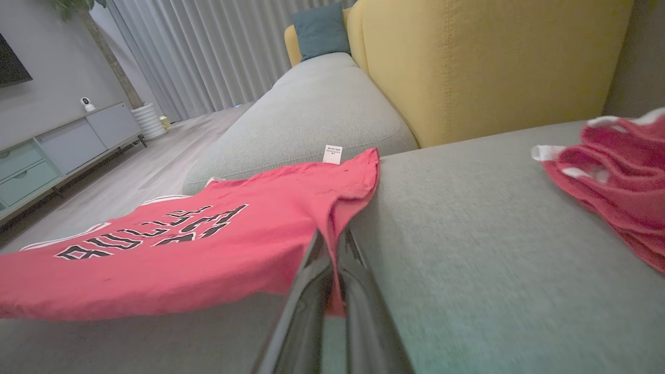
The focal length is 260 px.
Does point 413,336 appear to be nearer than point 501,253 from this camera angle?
Yes

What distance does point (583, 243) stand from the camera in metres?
0.166

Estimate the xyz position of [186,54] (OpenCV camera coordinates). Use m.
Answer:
(-1.843, -1.919, 3.148)

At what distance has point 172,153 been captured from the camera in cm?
225.5

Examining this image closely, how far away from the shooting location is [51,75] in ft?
6.683

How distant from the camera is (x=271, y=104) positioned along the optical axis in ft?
2.978

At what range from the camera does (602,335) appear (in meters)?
0.123

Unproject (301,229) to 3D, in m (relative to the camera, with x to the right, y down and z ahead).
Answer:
(-0.023, 0.015, 0.181)

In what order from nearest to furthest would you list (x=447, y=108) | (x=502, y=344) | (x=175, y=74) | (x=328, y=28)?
1. (x=502, y=344)
2. (x=447, y=108)
3. (x=328, y=28)
4. (x=175, y=74)

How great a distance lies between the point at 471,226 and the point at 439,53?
0.343m

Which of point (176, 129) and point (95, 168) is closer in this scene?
point (95, 168)

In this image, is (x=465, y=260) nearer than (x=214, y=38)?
Yes

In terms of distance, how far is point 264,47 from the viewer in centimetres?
317.4

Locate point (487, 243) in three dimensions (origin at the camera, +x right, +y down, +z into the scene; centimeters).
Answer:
(11.2, 2.6, 18.4)

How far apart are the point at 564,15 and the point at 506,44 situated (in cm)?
8.4

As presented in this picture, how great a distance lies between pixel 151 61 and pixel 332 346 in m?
4.276

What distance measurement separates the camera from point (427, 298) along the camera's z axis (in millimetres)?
160

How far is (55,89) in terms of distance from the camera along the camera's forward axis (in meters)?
2.060

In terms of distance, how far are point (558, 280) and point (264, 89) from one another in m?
3.832

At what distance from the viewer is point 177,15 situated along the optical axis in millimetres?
2901

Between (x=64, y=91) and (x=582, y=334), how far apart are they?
3.405 metres

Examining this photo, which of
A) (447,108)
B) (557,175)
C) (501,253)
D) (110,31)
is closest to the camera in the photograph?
(501,253)

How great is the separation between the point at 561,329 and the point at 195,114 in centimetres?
426.6
